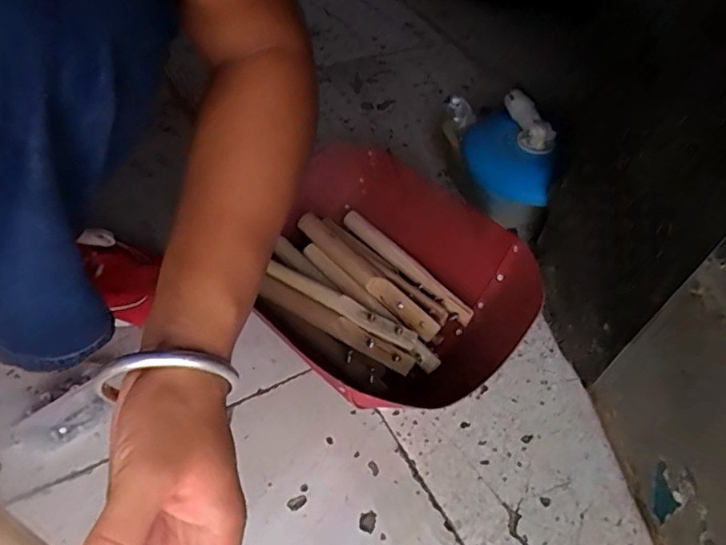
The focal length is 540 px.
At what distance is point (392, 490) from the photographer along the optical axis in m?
0.446

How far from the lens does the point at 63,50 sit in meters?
0.212

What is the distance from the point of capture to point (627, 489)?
0.461 metres

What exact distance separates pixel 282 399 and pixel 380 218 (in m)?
0.218

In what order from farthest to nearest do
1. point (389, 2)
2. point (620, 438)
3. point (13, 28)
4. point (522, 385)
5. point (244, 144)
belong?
point (389, 2) > point (522, 385) > point (620, 438) > point (244, 144) > point (13, 28)

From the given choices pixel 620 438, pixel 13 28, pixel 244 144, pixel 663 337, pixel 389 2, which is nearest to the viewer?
pixel 13 28

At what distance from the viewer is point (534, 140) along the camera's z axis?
628 millimetres

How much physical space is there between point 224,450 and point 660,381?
1.054 feet

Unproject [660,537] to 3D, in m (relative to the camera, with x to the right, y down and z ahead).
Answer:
(0.231, 0.205, 0.422)

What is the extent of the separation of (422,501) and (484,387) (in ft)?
0.411

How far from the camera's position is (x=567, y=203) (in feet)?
1.770

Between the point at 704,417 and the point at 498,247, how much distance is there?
0.225 metres

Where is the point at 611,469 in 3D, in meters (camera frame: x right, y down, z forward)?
(0.216, 0.171, 0.473)

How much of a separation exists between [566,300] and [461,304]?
0.366 ft

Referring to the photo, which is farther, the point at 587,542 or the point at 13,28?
the point at 587,542

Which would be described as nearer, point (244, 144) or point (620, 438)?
point (244, 144)

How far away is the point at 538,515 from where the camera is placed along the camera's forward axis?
44.2 cm

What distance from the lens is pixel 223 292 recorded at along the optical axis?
0.895 ft

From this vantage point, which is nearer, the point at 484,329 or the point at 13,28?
the point at 13,28

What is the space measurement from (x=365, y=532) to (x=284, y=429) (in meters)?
0.106

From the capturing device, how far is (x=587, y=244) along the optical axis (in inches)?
20.18

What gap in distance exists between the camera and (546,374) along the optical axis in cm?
53.3

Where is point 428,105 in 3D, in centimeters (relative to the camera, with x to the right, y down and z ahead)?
(10.4, -26.5, 86.4)
